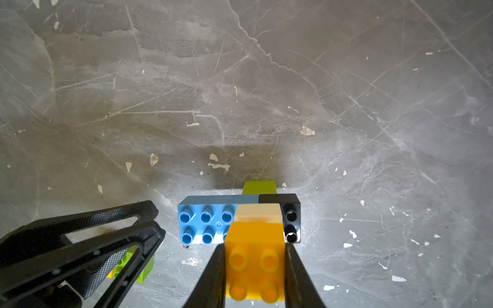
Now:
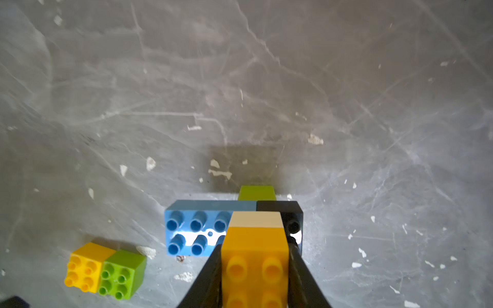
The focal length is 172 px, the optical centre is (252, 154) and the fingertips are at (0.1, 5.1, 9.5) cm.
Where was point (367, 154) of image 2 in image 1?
[356, 143]
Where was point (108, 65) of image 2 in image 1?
[107, 67]
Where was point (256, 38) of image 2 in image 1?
[248, 35]
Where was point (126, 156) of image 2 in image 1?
[130, 153]
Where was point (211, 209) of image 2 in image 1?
[218, 203]
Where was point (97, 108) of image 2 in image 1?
[100, 109]
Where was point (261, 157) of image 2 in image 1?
[256, 150]
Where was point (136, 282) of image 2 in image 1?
[147, 268]
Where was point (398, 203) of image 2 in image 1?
[386, 187]
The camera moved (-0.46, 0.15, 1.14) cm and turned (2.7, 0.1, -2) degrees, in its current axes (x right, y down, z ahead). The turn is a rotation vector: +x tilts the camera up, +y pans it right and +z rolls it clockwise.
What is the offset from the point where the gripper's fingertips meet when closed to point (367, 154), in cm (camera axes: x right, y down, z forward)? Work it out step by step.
Match in image 1: (356, 143)
Lens distortion: small
With the camera's turn undone = (356, 143) rotated by (-2.7, -0.1, 2) degrees = (356, 155)
Parallax in x = 356 - 367 = -11 px
Pixels from centre = 356 - 252 = 104 px
Depth = (focal length * move right - pixels from centre * move ahead) / parallax = (172 * (-0.46) - 104 * 1.14) / (-11) = (-79.12 - 118.56) / (-11) = -197.68 / (-11) = 18.0 cm
Right of the camera = (x - centre x) * depth / focal length = (367 - 252) * 18.0 / 172 = 12.0 cm
Down from the camera = (y - centre y) * depth / focal length = (154 - 154) * 18.0 / 172 = 0.0 cm
Offset = (right, down, depth) - fingertips = (12.0, 0.0, 18.0) - (0.1, 5.1, 9.5) = (11.9, -5.1, 8.5) cm
Between the fingers? no
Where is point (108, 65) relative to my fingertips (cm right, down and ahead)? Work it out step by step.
Match in image 1: (107, 67)
Lens distortion: small
With the camera's turn undone = (107, 67) rotated by (-2.7, -0.1, 2) degrees = (113, 72)
Parallax in y = 72 - 65 = 7 px, too small to triangulate
Depth: about 17.4 cm
Right of the camera: about -14.7 cm
Down from the camera: about -8.4 cm
Offset = (right, down, depth) - fingertips = (-14.7, -8.4, 17.4) - (0.1, 5.1, 9.5) = (-14.8, -13.5, 7.9) cm
Between the fingers? no
